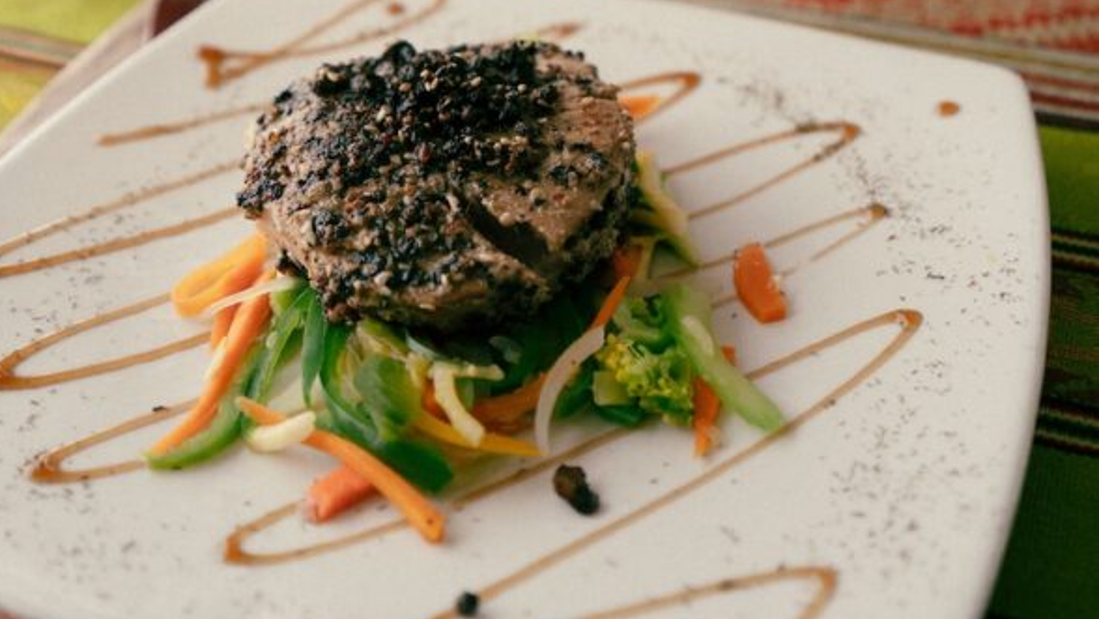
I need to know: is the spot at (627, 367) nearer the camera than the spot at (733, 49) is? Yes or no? Yes.
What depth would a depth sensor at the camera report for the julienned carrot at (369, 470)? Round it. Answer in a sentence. The distance between the lens and the julienned carrot at (369, 470) is 0.37 m.
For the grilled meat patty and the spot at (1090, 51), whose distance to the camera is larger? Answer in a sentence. Between the grilled meat patty and the spot at (1090, 51), the greater distance from the camera belongs to the spot at (1090, 51).
